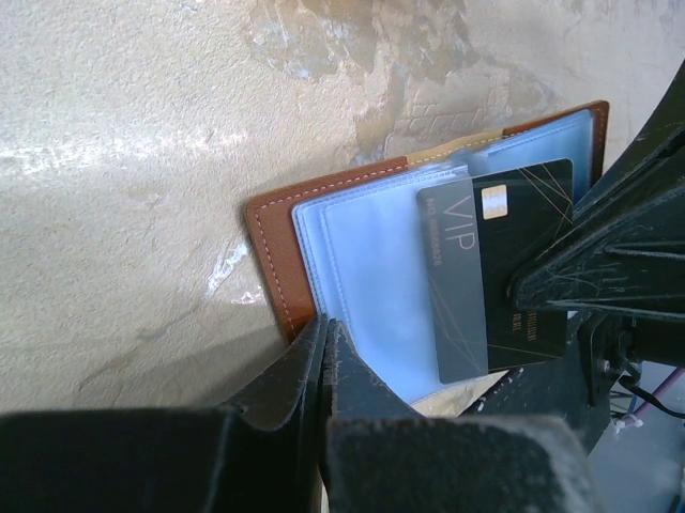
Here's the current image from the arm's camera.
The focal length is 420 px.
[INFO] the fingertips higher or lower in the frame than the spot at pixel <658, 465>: higher
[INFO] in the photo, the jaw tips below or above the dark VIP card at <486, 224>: below
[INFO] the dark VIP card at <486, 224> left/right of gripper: right
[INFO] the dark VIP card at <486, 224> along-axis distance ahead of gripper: 2.5 cm
